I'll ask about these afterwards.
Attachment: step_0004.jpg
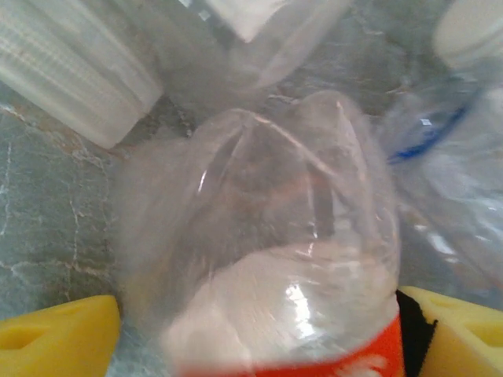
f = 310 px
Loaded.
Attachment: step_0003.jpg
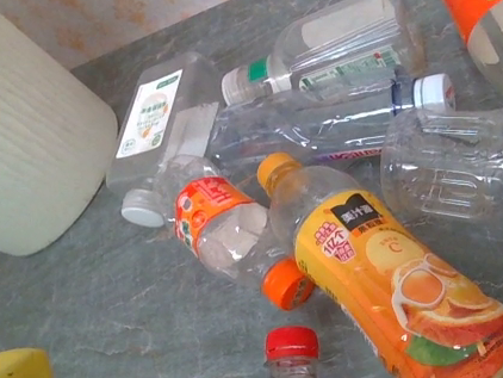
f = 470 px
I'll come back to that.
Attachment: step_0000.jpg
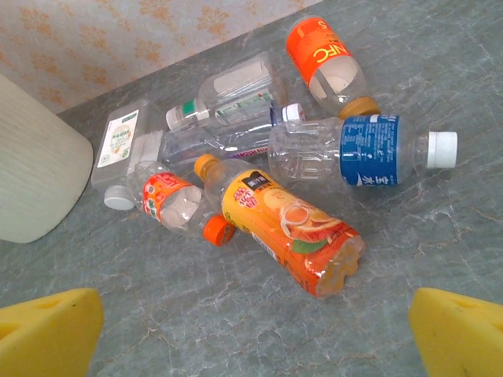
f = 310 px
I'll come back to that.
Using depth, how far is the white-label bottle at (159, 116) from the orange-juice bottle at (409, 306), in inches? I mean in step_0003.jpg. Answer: 11.8
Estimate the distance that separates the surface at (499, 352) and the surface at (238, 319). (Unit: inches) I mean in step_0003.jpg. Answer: 7.6
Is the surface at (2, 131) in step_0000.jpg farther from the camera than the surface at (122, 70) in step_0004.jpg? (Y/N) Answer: Y
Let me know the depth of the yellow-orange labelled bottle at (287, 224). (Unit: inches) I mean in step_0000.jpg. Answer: 10.0
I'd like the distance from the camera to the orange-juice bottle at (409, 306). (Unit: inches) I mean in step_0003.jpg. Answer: 8.1
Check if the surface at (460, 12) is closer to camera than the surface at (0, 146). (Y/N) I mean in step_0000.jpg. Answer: Y
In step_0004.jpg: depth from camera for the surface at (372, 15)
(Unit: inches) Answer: 4.7
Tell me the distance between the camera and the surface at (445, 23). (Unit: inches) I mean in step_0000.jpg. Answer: 13.8
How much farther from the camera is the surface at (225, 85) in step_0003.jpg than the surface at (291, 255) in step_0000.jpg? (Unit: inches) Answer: 6.1
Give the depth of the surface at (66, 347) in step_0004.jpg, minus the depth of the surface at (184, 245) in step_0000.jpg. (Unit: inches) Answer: -11.9
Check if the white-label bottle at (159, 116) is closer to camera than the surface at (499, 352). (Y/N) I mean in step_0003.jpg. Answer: N
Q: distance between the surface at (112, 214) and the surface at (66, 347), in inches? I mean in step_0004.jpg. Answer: 1.5
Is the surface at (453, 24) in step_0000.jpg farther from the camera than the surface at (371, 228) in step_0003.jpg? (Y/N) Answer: Y
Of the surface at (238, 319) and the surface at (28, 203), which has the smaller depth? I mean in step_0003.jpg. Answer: surface at (238, 319)
